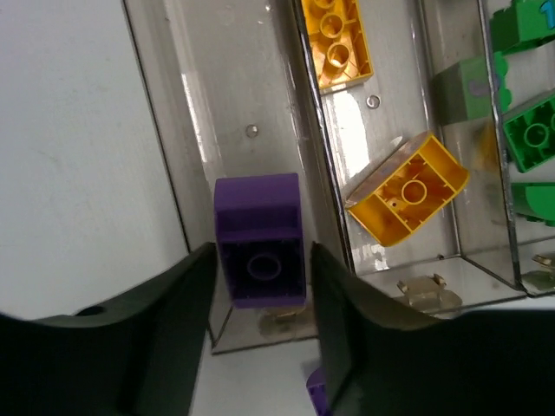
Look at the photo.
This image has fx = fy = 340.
If paint floods the photo upward from the bottom, does the small green studded plastic brick at (523, 26) stay clear of it longer than the orange-yellow lego at (421, 177)? Yes
Of the two sideways gaps around the orange-yellow lego at (421, 177), is the gap to the left border the larger one? Yes
Cropping steadily from the left border, which object starts losing pixels first: the orange-yellow lego at (421, 177) or the small green studded plastic brick at (523, 26)? The orange-yellow lego
Nudge the purple lego at (257, 208) a little rightward in the picture: are the small green studded plastic brick at (523, 26) and the purple lego at (257, 208) then further apart or closer together? Closer together
